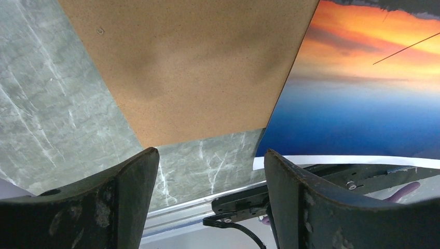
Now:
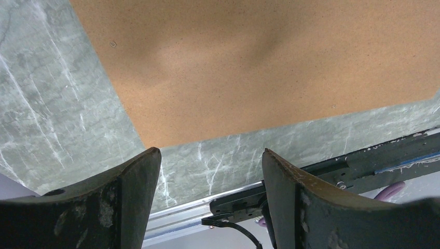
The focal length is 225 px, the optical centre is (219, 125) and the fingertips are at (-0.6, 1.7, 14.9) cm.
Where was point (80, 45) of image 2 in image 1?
[62, 32]
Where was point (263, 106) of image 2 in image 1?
[271, 102]
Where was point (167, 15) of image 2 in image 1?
out of view
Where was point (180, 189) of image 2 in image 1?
[180, 187]
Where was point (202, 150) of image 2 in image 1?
[204, 148]
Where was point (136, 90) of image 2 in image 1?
[129, 84]
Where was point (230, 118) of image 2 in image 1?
[234, 115]
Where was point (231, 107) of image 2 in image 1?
[236, 102]
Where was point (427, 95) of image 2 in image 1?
out of view
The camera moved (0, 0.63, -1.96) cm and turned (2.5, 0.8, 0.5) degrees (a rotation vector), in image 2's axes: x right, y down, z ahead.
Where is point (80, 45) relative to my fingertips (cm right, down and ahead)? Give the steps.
Same point in image 1: (62, 32)
Lens distortion: small
With the camera's turn undone = (62, 32) rotated by (-2.5, -0.8, -0.5) degrees = (59, 44)
Shift in x = 59 - 80 = -21 px
Pixels from centre = 59 - 219 = -160 px
Depth = (focal length * move right - pixels from centre * move ahead) / shift = (225 * 0 - (-160) * (-1.96)) / (-21) = (0 - 313.6) / (-21) = -313.6 / (-21) = 14.9 cm
Right of the camera: about -9.3 cm
Down from the camera: about -5.5 cm
Offset = (right, down, depth) - fingertips = (-9.3, -5.5, 14.9) - (-0.6, 1.7, 14.9) = (-8.7, -7.2, 0.0) cm
Would the fingertips close on that exact spot? no
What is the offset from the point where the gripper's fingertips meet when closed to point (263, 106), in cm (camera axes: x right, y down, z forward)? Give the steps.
Same point in image 1: (271, 102)
Lens distortion: small
With the camera's turn undone = (271, 102) rotated by (-2.5, -0.8, -0.5) degrees = (267, 112)
Shift in y = 112 - 106 = 6 px, too small to triangulate
Depth by eye: about 21.6 cm
Right of the camera = (x - centre x) * depth / focal length = (263 - 219) * 21.6 / 225 = 4.2 cm
Down from the camera = (y - centre y) * depth / focal length = (106 - 125) * 21.6 / 225 = -1.8 cm
Offset = (right, down, depth) - fingertips = (4.2, -1.8, 21.6) - (-0.6, 1.7, 14.9) = (4.8, -3.5, 6.7) cm
Would the fingertips close on that exact spot? no
